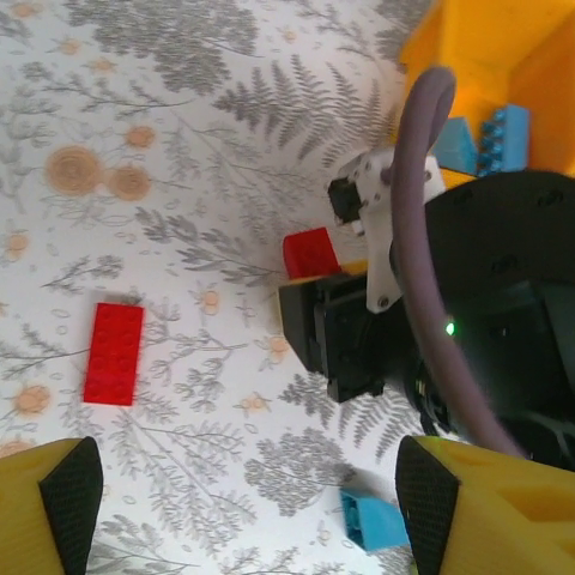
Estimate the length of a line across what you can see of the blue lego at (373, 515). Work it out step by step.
Real span ≈ 3.1 cm
Endpoints: (370, 496), (380, 549)
Apparent span = √((380 − 370)² + (549 − 496)²) = 54 px
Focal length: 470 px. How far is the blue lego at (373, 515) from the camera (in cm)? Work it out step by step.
Distance = focal length × real span / apparent span = 470 × 3.1 / 54 = 27.0 cm
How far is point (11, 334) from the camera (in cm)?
30.6
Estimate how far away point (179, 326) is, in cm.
32.5
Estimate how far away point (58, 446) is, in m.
0.09
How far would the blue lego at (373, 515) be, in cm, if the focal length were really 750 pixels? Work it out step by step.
Distance = focal length × real span / apparent span = 750 × 3.1 / 54 = 43.1 cm
